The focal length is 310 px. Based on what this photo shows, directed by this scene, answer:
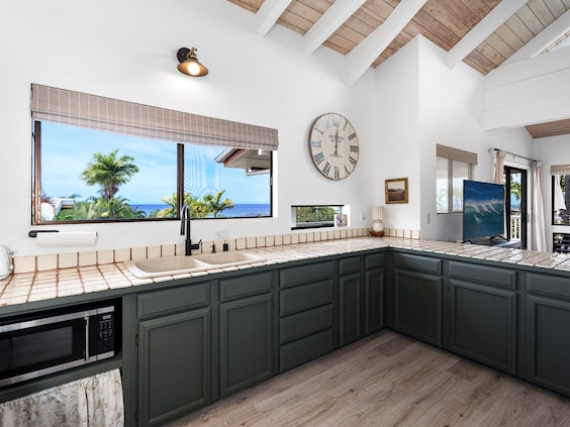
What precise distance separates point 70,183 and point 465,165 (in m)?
4.46

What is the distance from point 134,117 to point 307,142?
1.65 meters

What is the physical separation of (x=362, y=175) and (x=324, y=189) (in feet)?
2.13

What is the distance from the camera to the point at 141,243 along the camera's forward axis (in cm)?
232

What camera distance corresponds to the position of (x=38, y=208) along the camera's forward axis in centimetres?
202

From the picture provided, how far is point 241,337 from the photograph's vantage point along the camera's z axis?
6.82 ft

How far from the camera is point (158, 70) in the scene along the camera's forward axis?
2355 mm

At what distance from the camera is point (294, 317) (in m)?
2.34

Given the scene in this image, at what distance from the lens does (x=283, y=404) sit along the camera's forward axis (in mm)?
2006

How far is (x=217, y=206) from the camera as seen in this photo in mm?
2763

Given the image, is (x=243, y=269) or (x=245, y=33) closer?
(x=243, y=269)

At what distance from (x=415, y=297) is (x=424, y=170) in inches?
58.0

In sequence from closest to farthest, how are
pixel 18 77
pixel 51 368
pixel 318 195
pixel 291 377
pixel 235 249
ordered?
pixel 51 368
pixel 18 77
pixel 291 377
pixel 235 249
pixel 318 195

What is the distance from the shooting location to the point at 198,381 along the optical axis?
1.90 meters

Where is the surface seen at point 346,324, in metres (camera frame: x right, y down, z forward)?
(0.54, 0.97, 2.69)

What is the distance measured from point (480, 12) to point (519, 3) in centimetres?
37

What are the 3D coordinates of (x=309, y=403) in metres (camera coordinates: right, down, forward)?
(0.16, 1.24, 2.01)

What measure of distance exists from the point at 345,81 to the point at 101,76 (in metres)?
2.50

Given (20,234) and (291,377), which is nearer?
(20,234)

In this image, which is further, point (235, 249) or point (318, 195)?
point (318, 195)

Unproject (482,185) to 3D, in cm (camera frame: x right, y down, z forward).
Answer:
(244, -35, 372)

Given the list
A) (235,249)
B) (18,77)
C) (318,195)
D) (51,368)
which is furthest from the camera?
(318,195)

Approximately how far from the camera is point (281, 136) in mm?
3037
